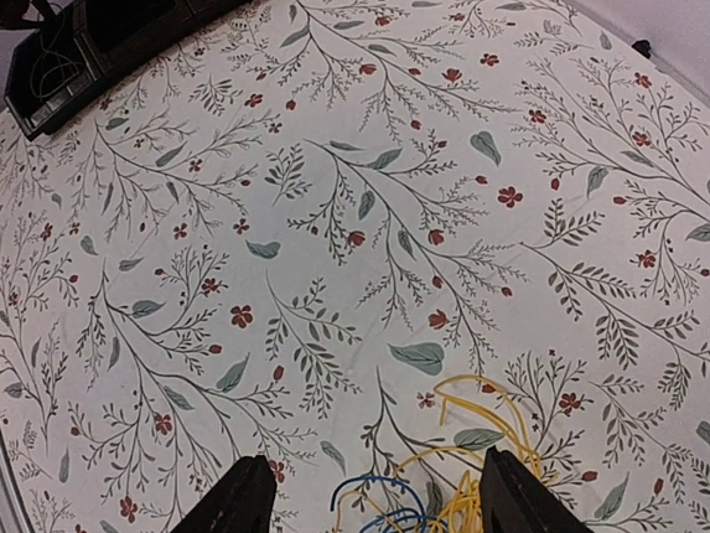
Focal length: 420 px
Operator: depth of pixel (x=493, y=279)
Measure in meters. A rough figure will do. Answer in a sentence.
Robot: From the viewpoint of this photo, pixel (x=493, y=279) is 0.26 m away.
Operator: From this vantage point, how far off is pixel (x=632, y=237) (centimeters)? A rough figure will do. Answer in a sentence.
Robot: Measured from the camera, pixel (x=632, y=237) is 25 cm away.
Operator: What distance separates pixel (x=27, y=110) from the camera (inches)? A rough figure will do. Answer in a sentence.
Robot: From the lens, pixel (x=27, y=110) is about 15 in away.
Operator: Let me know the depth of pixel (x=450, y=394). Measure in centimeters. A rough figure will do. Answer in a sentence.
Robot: The camera sees pixel (x=450, y=394) at a depth of 24 cm.
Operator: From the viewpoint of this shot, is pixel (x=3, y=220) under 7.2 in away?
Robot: no
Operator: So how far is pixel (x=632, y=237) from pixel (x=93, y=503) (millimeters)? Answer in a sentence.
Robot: The vector from pixel (x=632, y=237) to pixel (x=93, y=503) has a length of 438 mm.
